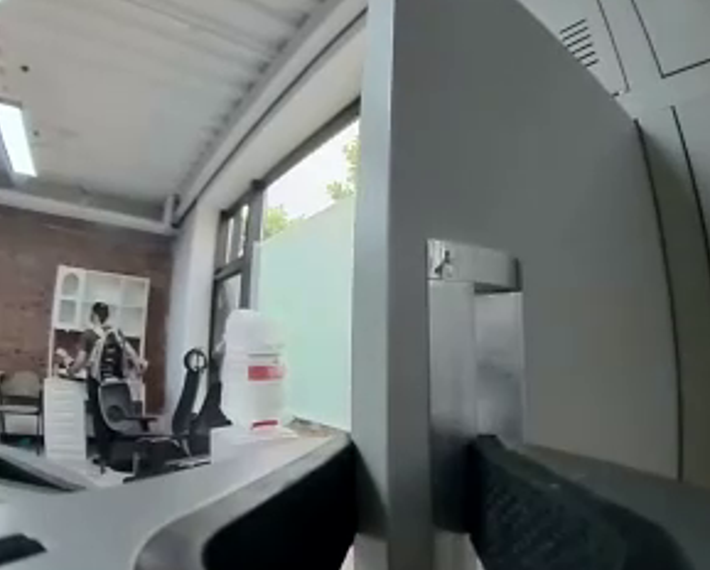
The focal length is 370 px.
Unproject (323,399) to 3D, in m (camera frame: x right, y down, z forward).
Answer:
(-0.184, 0.634, 2.058)

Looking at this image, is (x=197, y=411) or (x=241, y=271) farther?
(x=241, y=271)

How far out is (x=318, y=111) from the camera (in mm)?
2135

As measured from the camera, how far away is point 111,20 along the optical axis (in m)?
1.685

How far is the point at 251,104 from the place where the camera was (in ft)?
7.420

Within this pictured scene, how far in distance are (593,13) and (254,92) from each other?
2416 millimetres

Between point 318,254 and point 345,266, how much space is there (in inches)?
12.35

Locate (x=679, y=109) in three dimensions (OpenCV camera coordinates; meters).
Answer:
(0.247, -0.135, 0.201)

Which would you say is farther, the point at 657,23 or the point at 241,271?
the point at 241,271

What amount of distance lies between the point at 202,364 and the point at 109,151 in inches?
87.05

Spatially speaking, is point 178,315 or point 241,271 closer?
point 241,271

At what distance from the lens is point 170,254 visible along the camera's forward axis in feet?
14.063

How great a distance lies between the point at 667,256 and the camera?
0.212 meters

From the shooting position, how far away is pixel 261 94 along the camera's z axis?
7.000 feet

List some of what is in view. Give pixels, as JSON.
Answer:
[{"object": "metal latch plate", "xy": [475, 335]}]

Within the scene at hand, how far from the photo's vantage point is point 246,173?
2991 millimetres

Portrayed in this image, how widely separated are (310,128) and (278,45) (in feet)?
1.850

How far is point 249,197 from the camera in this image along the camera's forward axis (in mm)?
3234
